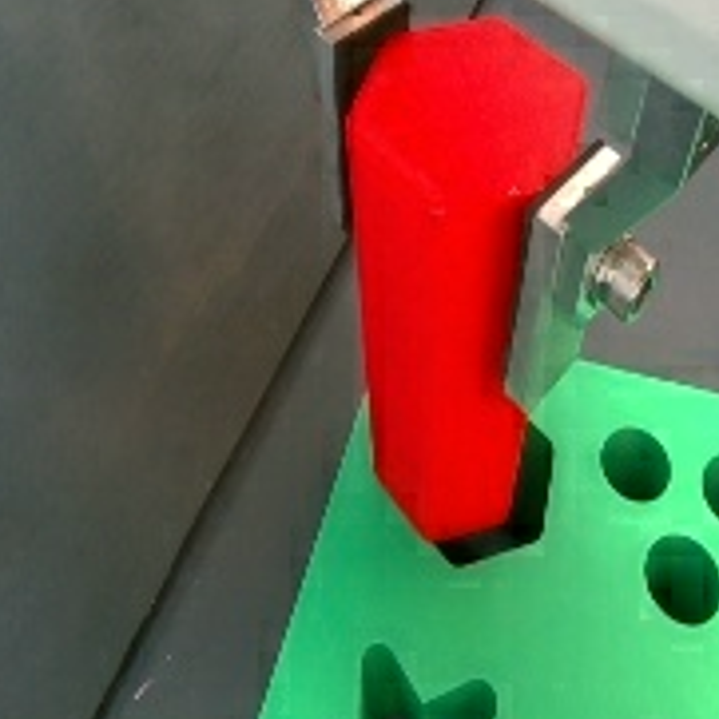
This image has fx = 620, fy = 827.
> Which would the camera see as farther away: pixel (419, 685) or pixel (355, 125)?
[1] pixel (419, 685)
[2] pixel (355, 125)
[1] pixel (419, 685)
> Which would the camera see as farther away: pixel (554, 697) or pixel (442, 160)?
[1] pixel (442, 160)
[2] pixel (554, 697)
[2] pixel (554, 697)
> Which would the camera see as farther away: pixel (574, 470) or pixel (518, 697)?
[1] pixel (518, 697)
[2] pixel (574, 470)
[2] pixel (574, 470)
> distance from camera to pixel (669, 562)?
[1] 187 mm
[2] 69 mm
[3] 113 mm
[1] 187 mm
> Find the distance between pixel (518, 697) and pixel (355, 125).
[1] 64 mm
[2] 120 mm
[3] 34 mm
[4] 224 mm
[2] 120 mm
> Q: distance between pixel (574, 470) and pixel (669, 562)?
[1] 13 mm
[2] 22 mm
[3] 8 mm
[4] 36 mm
[4] 36 mm
